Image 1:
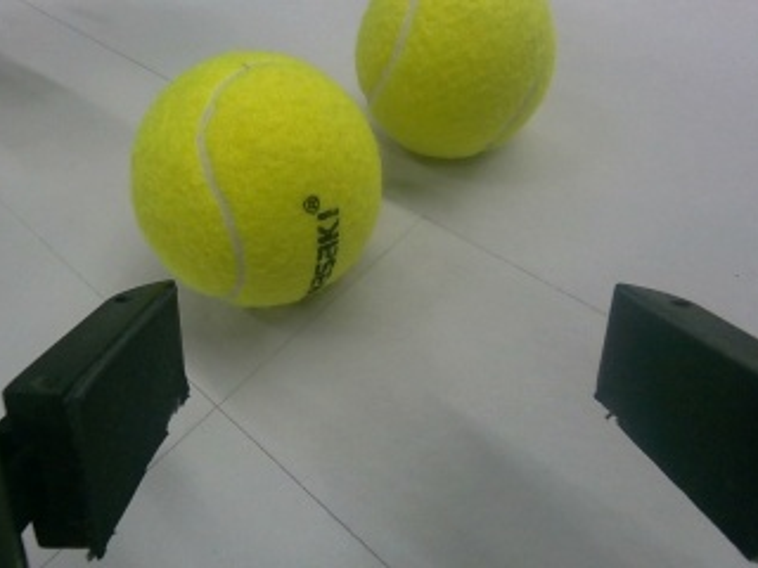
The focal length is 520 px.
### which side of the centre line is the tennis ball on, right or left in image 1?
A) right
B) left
B

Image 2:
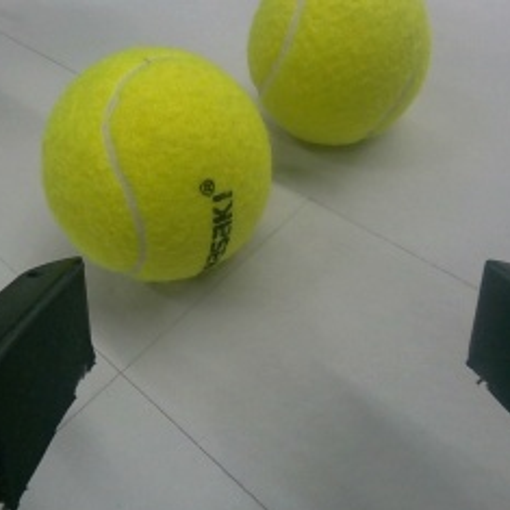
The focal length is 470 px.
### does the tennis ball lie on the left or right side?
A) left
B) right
A

